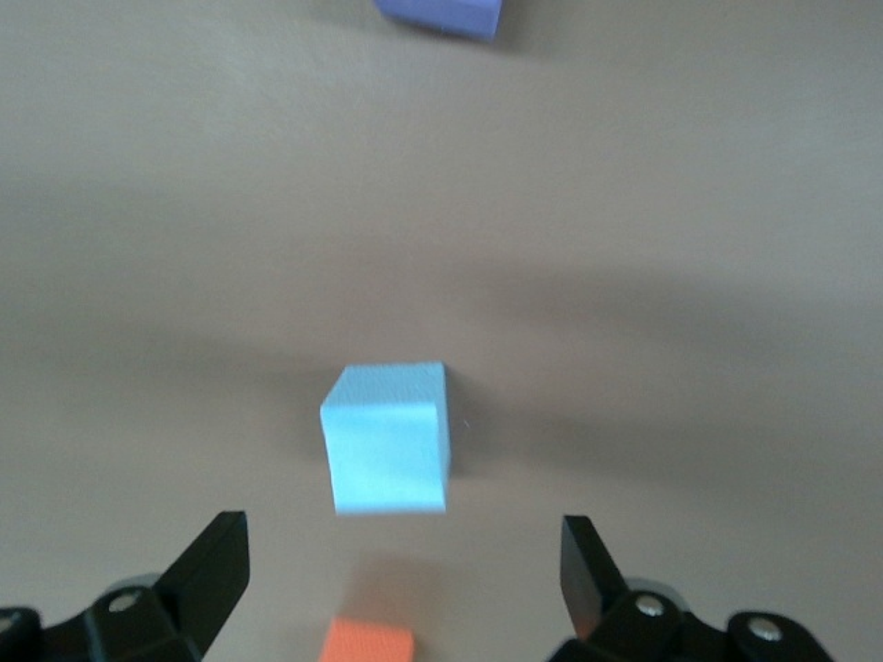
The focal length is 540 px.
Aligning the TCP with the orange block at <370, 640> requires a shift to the left.
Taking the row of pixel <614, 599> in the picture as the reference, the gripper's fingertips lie above it.
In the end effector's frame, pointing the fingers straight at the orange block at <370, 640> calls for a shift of 2 inches left and 7 inches down.
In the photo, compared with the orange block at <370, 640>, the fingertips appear higher.
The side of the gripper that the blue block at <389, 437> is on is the left.
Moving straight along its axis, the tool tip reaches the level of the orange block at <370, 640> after 8 inches.
